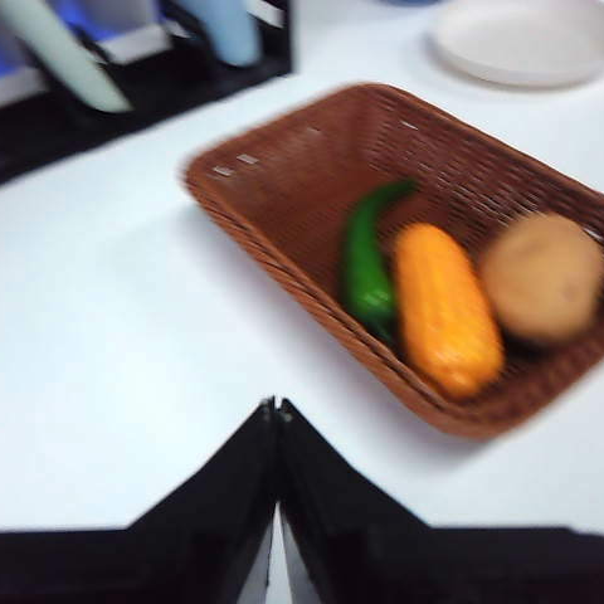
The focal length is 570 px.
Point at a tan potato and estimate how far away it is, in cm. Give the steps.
Location: (544, 278)
Edge pixels: (517, 219), (575, 335)
Span in pixels = sqrt((575 - 517)^2 + (335 - 219)^2) = 130 px
Actual span: about 7.2 cm
Depth = focal length * actual span / span in pixels = 570 * 7.2 / 130 = 31.6 cm
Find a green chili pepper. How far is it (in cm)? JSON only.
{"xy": [366, 258], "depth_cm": 36.0}
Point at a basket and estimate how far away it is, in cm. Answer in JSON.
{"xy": [279, 189], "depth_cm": 45.2}
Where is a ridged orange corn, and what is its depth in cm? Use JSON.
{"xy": [443, 308], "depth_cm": 30.6}
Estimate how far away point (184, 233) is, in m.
0.468
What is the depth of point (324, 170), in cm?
47.0
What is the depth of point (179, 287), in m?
0.427
